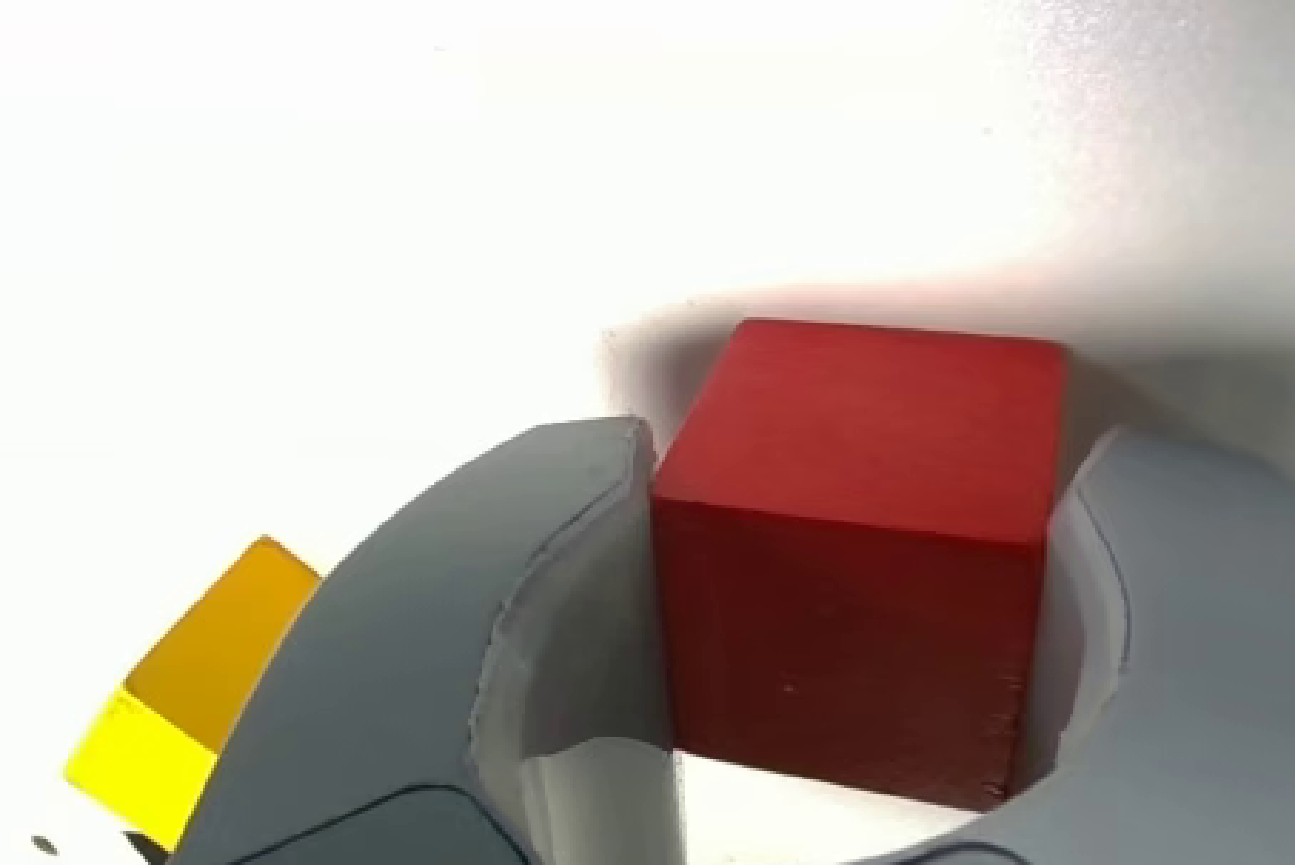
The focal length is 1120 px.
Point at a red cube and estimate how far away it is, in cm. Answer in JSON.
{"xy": [854, 486], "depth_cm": 10.8}
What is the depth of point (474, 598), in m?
0.091
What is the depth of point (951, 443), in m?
0.113
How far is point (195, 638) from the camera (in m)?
0.186
